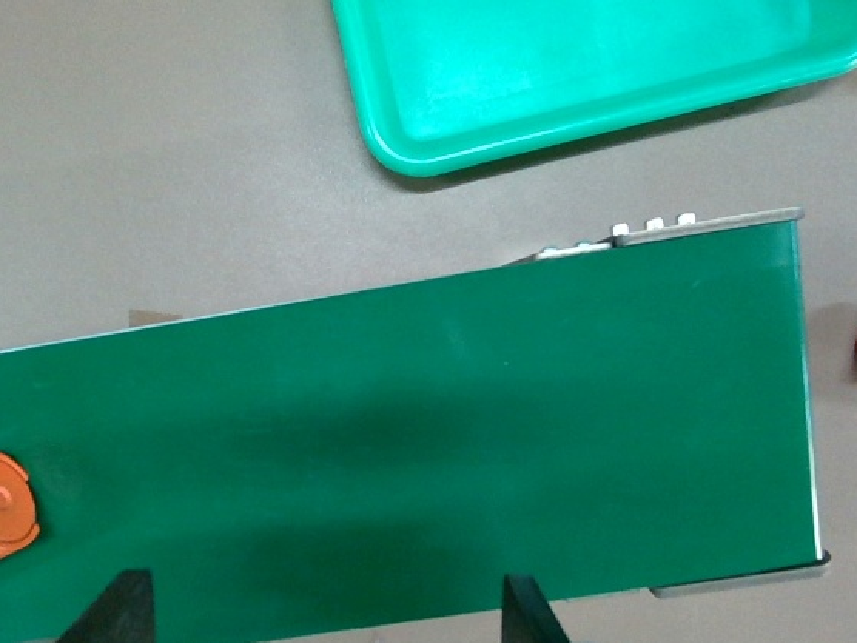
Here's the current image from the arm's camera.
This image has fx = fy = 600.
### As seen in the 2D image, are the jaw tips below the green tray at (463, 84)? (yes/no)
Yes.

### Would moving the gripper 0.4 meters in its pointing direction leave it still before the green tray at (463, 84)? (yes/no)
No.

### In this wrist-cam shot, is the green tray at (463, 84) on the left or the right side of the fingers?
Should be right.

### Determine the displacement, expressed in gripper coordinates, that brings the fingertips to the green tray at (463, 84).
You'd move 0.059 meters right, 0.191 meters up and 0.164 meters forward.

